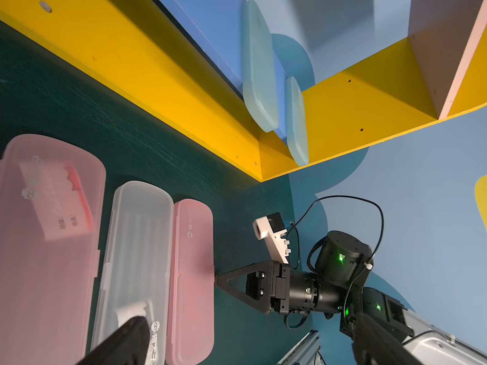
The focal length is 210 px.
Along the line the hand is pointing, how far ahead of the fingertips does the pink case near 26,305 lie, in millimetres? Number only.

49

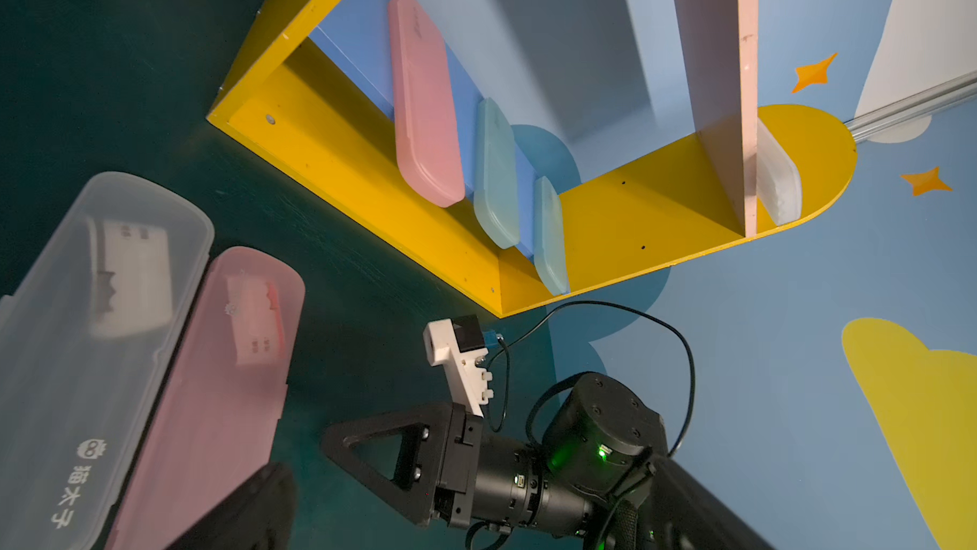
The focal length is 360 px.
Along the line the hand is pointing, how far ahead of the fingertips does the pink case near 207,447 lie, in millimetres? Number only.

100

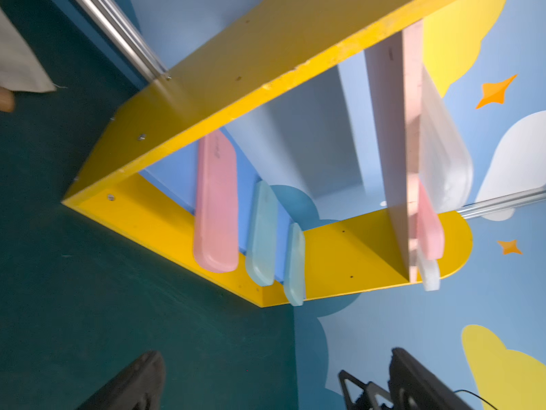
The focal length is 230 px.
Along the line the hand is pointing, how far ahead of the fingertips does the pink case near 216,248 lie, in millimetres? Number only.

187

